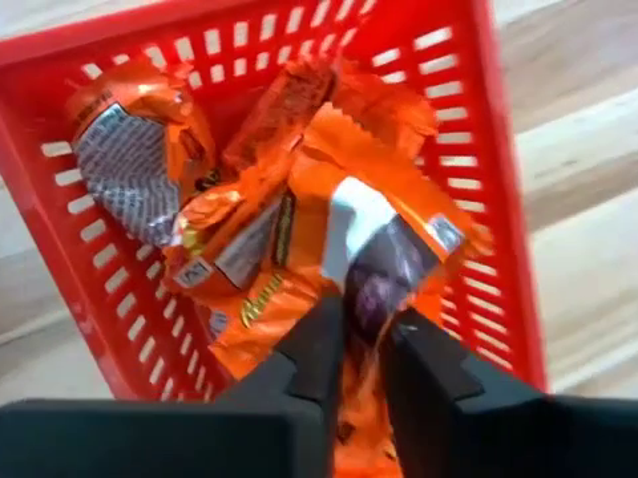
- left-right and up-down from the gripper axis to the red basket @ (481, 199) (m; positive means right and down): (0.033, -0.026)
- the red basket @ (481, 199) along-axis offset from the gripper tips (m): 0.019
